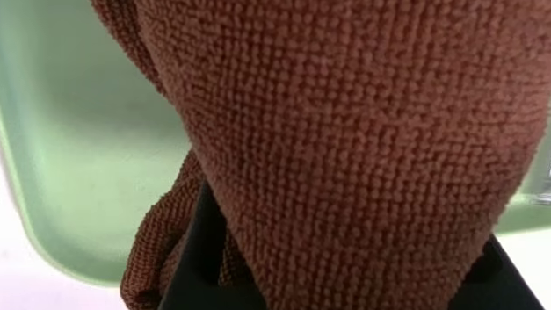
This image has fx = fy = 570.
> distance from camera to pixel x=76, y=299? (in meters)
0.237
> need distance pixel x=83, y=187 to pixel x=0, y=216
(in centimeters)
3.3
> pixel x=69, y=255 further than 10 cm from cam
Yes
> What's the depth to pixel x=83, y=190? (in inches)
8.3
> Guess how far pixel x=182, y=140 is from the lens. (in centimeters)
20.7
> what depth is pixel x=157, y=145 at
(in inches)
8.1
